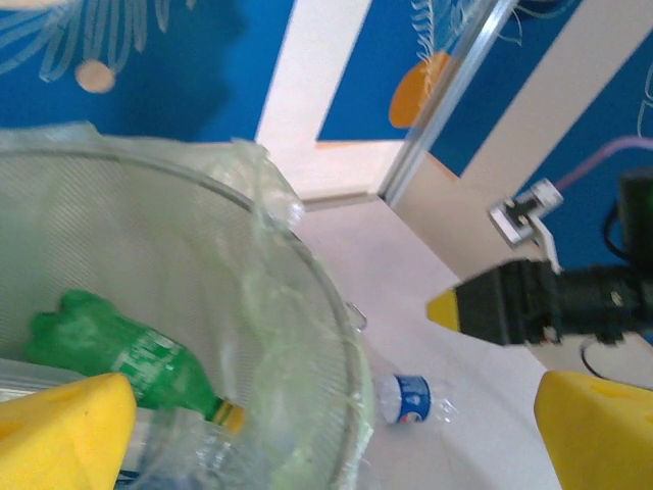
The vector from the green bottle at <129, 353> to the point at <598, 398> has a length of 27.7 centimetres.
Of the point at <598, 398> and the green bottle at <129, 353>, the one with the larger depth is the green bottle at <129, 353>.
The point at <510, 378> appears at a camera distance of 64.4 centimetres.
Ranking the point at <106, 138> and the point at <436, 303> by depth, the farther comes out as the point at <436, 303>.
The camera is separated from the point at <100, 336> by 27.7 centimetres.
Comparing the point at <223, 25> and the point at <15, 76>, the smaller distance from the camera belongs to the point at <15, 76>.
